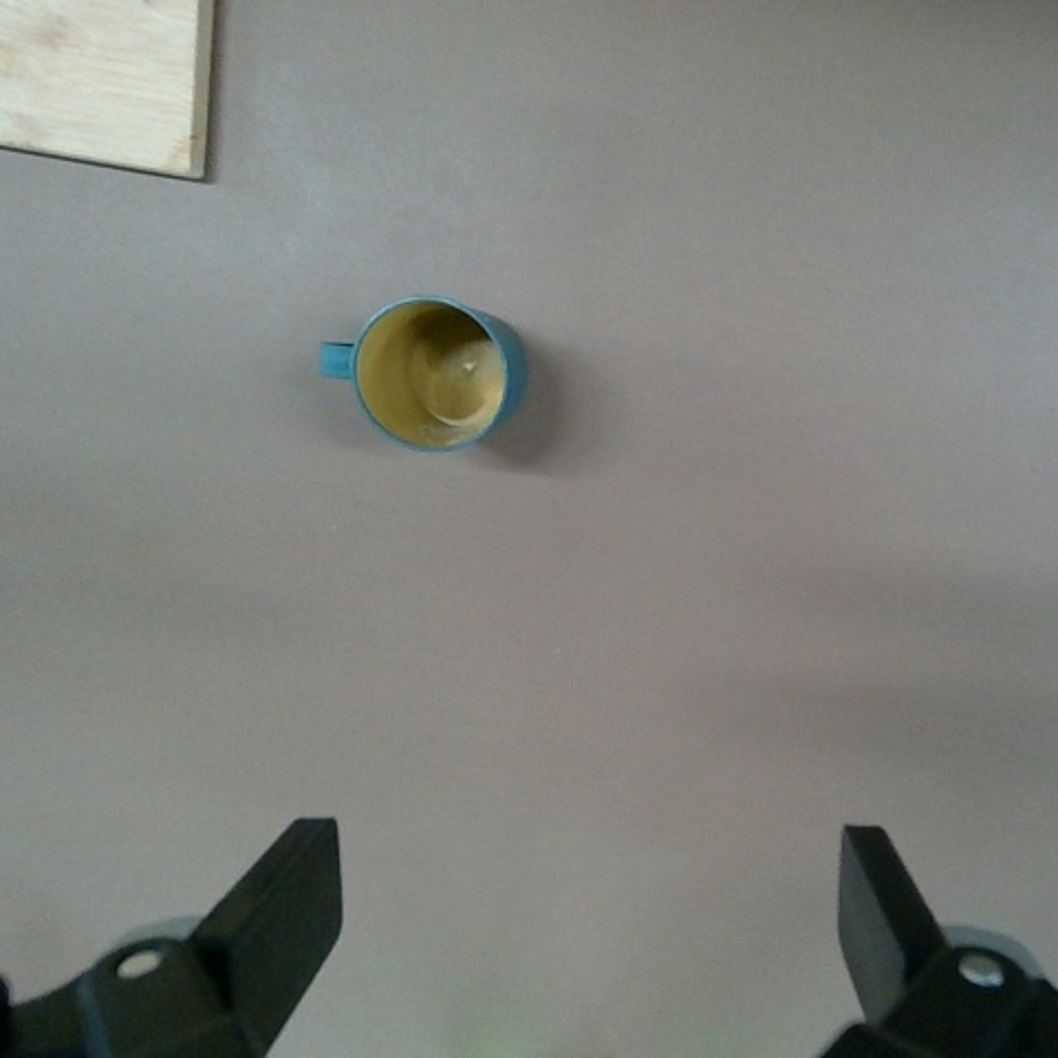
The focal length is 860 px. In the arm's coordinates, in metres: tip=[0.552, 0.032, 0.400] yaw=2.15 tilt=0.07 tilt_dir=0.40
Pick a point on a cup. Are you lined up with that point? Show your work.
Cup: at (435, 369)
Where the gripper would land: (638, 510)
Gap right in the image ~ -0.126 m
Gap up in the image ~ 0.093 m
Image right, in the arm's axes = (cos(yaw), sin(yaw)) = (cos(2.15), sin(2.15)) = (-0.547, 0.837)
Image up, in the arm's axes = (-sin(yaw), cos(yaw)) = (-0.837, -0.547)
Move = gap right * image right + gap up * image up = -0.126 * (-0.547, 0.837) + 0.093 * (-0.837, -0.547) = (-0.009, -0.156) m
Target = tip + move = (0.552, 0.032) + (-0.009, -0.156) = (0.543, -0.124) m
Length of the move = sqrt((-0.009)**2 + (-0.156)**2) = 0.156 m
Lined up (within 0.02 m)? 0.156 >= 0.02, so no
